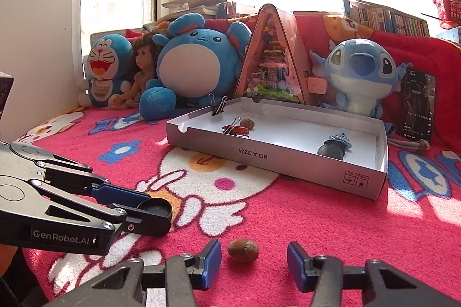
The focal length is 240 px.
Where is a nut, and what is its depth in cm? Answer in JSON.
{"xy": [243, 250], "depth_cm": 16.2}
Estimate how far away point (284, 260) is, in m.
0.172
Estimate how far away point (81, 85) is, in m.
0.588
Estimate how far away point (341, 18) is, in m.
0.422
